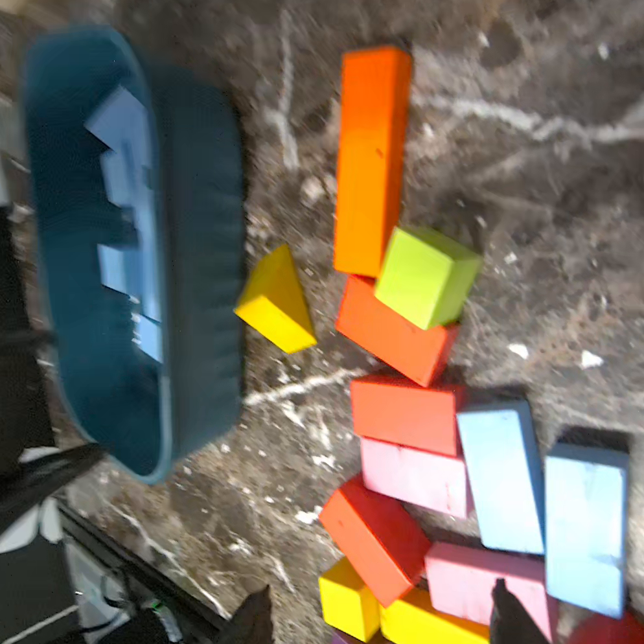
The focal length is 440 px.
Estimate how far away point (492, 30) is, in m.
0.171
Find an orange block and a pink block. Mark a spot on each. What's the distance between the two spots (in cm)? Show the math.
Orange block: pixel (377, 68), depth ≈ 18.8 cm
Pink block: pixel (411, 475), depth ≈ 22.0 cm
Difference across the image ≈ 17.3 cm
Depth difference = 22.0 - 18.8 = 3.2 cm
Total distance = sqrt(difference across the image^2 + depth difference^2) = sqrt(17.3^2 + 3.2^2) = 17.6 cm
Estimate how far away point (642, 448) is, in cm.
16.9
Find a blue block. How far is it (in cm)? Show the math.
Location: (494, 427)
Edges: (491, 404), (518, 551)
Span in pixels = sqrt((518 - 491)^2 + (551 - 404)^2) = 149 px
Physical span ≈ 6.3 cm
Distance = focal length * physical span / span in pixels = 440 * 6.3 / 149 = 18.6 cm
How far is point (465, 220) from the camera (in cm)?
19.3
